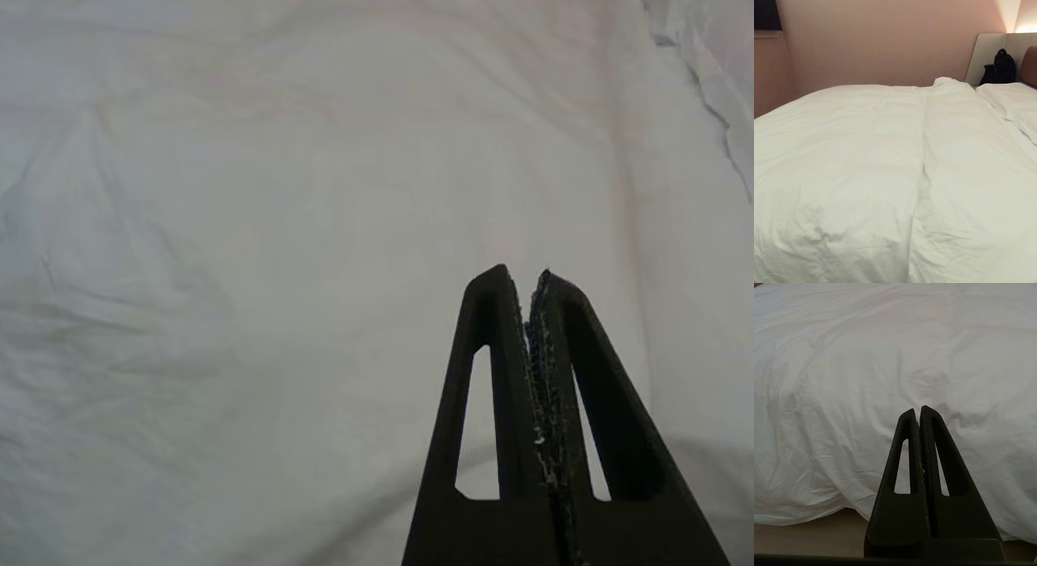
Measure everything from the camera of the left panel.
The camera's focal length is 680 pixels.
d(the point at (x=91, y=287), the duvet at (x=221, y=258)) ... 3.1 inches
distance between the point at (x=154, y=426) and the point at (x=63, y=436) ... 2.2 inches
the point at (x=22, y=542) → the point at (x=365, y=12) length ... 22.6 inches
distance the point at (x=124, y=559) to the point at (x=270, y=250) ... 7.7 inches
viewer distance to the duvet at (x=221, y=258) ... 17.2 inches
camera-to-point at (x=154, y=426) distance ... 16.3 inches
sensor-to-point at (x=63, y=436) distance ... 16.8 inches
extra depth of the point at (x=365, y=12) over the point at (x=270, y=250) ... 12.1 inches
